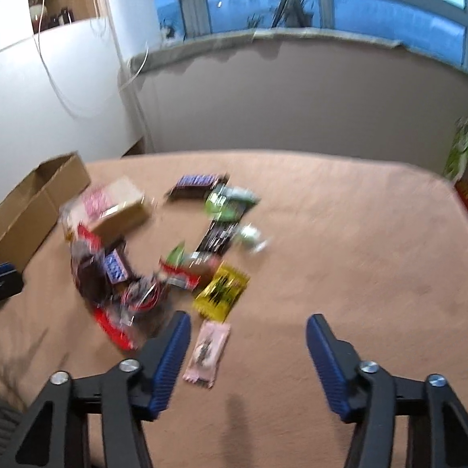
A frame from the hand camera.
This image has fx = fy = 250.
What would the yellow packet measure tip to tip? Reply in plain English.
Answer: 4.8cm.
